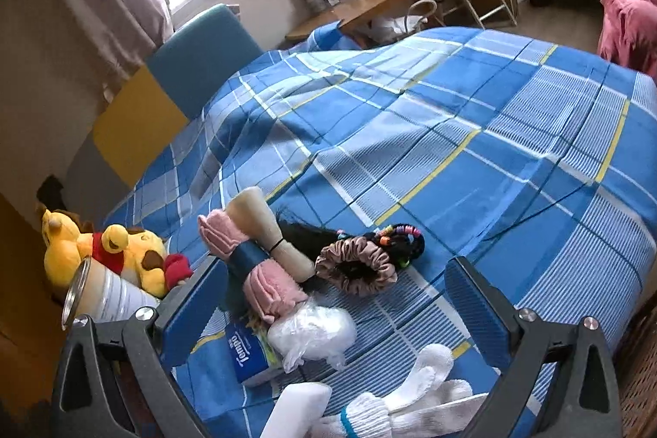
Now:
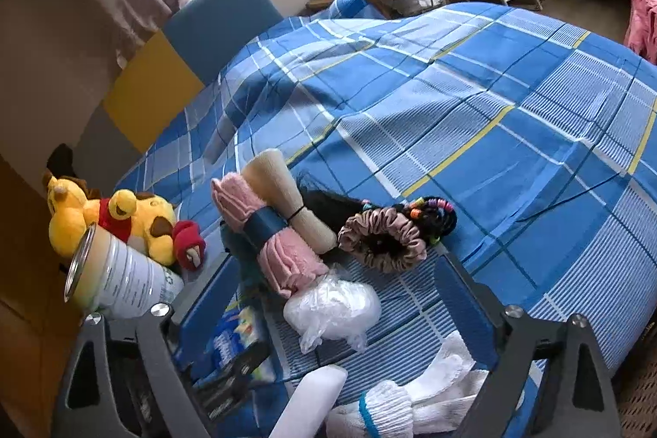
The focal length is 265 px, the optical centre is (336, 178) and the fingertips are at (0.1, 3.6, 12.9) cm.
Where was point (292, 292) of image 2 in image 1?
[275, 318]
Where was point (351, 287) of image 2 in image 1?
[327, 312]
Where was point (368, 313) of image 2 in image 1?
[343, 334]
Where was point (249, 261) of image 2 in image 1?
[235, 291]
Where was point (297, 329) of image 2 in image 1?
[280, 351]
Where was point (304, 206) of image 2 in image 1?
[283, 239]
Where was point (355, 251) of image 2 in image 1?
[332, 277]
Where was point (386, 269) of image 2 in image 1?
[362, 293]
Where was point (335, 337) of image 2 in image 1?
[315, 357]
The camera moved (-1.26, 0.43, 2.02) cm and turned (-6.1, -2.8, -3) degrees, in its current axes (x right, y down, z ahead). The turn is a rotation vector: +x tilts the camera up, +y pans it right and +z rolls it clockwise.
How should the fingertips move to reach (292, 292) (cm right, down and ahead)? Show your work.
Same point in image 1: (275, 318)
Lens distortion: too large to triangulate
Depth ≈ 20.5 cm
Right of the camera ≈ -3.6 cm
Down from the camera ≈ 9.5 cm
Offset = (right, down, depth) − fingertips = (-3.6, 9.5, 20.5) − (0.1, 3.6, 12.9) = (-3.7, 5.9, 7.6) cm
Between the fingers? no
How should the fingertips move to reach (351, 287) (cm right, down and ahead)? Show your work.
Same point in image 1: (327, 312)
Lens distortion: too large to triangulate
Depth ≈ 18.4 cm
Right of the camera ≈ 1.1 cm
Down from the camera ≈ 8.1 cm
Offset = (right, down, depth) − fingertips = (1.1, 8.1, 18.4) − (0.1, 3.6, 12.9) = (1.0, 4.5, 5.5) cm
Between the fingers? no
